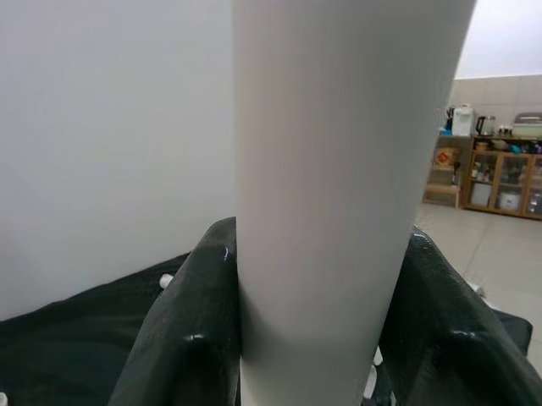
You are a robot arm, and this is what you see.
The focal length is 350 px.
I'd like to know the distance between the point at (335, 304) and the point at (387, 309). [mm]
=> 13 mm.
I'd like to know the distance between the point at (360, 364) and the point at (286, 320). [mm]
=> 22 mm.
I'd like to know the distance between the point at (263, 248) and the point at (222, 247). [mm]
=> 14 mm.
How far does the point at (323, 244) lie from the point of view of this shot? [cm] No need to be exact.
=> 6 cm.
